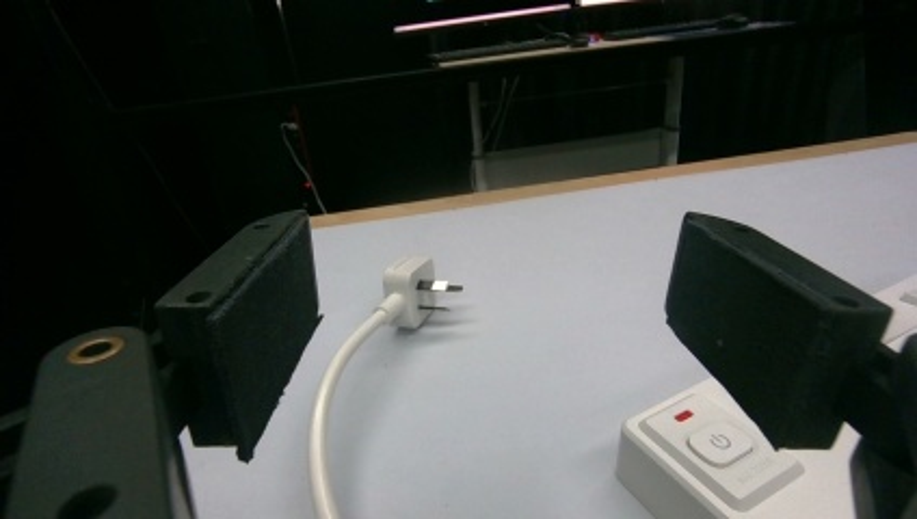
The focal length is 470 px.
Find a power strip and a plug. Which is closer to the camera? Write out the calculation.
Power strip: pixel (701, 470), depth ≈ 13.8 cm
Plug: pixel (409, 277), depth ≈ 25.8 cm
Depths: 13.8 < 25.8
Closer to the camera: power strip
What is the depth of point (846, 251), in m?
0.300
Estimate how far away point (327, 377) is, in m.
0.199
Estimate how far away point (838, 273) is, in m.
0.278
